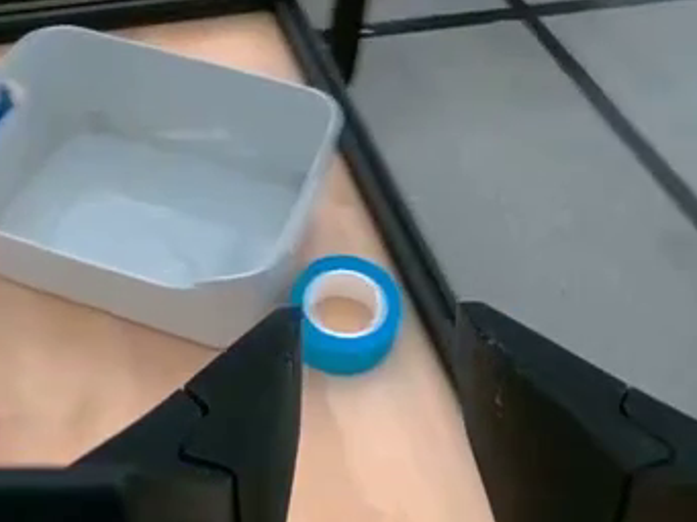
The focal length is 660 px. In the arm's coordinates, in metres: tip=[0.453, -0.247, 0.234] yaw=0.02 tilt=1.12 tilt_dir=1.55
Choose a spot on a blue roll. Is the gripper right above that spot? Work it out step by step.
Blue roll: at (346, 314)
Spot straight below the gripper: below the image
Gap right in the image: about 0.023 m
Gap up in the image: about 0.150 m
Image right, in the arm's axes = (cos(yaw), sin(yaw)) = (cos(0.02), sin(0.02)) = (1.000, 0.020)
Image up, in the arm's axes = (-sin(yaw), cos(yaw)) = (-0.020, 1.000)
Move = gap right * image right + gap up * image up = 0.023 * (1.000, 0.020) + 0.150 * (-0.020, 1.000) = (0.020, 0.150) m
Goal = tip + move = (0.453, -0.247) + (0.020, 0.150) = (0.473, -0.097) m
Length of the move = sqrt(0.020^2 + 0.150^2) = 0.151 m
Lined up (within 0.02 m)? 0.151 >= 0.02, so no
